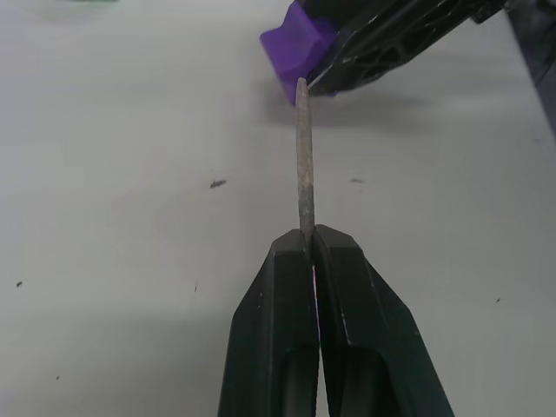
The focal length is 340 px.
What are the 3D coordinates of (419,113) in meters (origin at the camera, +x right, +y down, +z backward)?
(0.071, -0.048, -0.173)

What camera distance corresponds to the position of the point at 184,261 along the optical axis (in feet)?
0.457

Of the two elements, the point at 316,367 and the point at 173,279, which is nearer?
the point at 316,367

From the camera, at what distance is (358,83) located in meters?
0.146

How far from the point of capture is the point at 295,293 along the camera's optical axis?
65 millimetres

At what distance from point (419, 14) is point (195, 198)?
4.39 inches

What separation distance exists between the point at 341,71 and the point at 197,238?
3.53 inches

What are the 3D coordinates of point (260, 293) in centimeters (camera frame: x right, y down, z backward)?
(-0.4, 1.7, -7.0)

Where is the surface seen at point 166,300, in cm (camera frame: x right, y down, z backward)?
(-4.3, 3.6, -13.2)

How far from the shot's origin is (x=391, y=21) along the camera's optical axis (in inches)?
4.62

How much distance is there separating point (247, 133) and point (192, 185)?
0.122 feet

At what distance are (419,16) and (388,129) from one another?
0.057m

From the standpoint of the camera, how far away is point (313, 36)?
132 mm

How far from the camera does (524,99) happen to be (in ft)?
0.616

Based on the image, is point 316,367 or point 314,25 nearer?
point 316,367

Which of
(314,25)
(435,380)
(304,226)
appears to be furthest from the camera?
(314,25)

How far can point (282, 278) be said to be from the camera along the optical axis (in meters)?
0.068

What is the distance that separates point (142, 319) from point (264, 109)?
111mm

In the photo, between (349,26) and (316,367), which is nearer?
(316,367)

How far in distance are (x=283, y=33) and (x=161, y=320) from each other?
12.8cm

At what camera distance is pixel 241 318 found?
0.065 metres

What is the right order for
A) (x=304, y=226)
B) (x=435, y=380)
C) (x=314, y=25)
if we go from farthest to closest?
(x=314, y=25)
(x=304, y=226)
(x=435, y=380)

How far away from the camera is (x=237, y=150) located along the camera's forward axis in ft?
0.535
